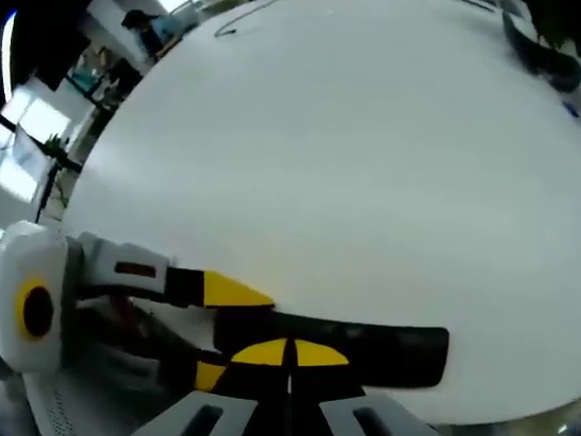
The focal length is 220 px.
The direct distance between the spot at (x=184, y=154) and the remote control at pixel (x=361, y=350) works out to 10.9 inches.
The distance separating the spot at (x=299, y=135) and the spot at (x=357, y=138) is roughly 2.1 inches.
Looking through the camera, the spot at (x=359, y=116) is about 7.3 inches away.
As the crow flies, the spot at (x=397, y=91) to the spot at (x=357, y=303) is 8.0 inches.
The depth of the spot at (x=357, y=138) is 7.0 inches.
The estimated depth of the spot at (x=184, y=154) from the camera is 10.0 inches.
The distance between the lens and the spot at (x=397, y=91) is 7.2 inches.
